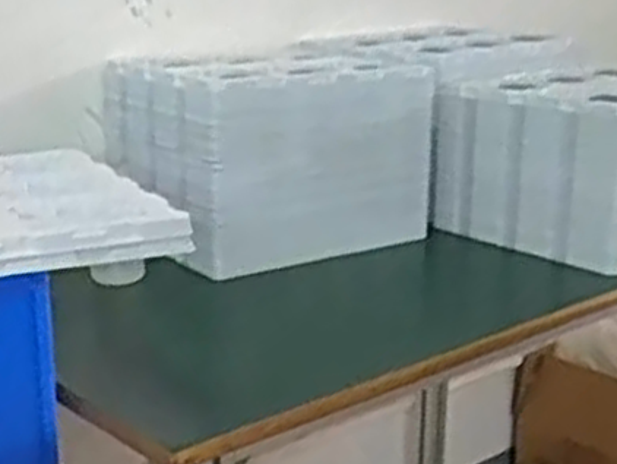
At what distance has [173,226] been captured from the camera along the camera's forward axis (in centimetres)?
76.8

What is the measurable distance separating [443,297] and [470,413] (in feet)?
2.349

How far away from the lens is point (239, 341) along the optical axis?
4.283ft

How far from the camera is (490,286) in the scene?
139.4cm

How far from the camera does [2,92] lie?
1314 millimetres

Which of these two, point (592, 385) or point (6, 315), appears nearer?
point (6, 315)

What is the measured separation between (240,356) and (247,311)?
0.064 m

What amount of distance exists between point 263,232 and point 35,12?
39.1cm

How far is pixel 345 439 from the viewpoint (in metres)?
1.854

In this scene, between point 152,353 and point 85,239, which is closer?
point 85,239

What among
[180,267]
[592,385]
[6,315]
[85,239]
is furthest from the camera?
[592,385]

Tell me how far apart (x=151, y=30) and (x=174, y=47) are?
4.9 centimetres

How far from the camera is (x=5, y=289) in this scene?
2.738 feet

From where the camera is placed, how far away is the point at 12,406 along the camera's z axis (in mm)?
858

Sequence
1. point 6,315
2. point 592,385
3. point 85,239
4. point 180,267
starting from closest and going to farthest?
point 85,239, point 6,315, point 180,267, point 592,385

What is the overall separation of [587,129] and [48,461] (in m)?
0.725

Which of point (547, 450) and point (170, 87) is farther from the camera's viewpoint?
point (547, 450)

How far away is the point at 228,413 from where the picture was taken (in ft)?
4.389

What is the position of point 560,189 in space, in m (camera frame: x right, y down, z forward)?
(0.296, -0.049, 1.304)

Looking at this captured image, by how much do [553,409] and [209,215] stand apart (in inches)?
43.47

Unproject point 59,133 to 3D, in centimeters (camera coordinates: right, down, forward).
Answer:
(-32.0, -12.6, 137.3)

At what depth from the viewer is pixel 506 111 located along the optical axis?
1311 millimetres

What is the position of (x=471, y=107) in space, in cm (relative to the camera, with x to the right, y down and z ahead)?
(19.7, -15.1, 134.5)
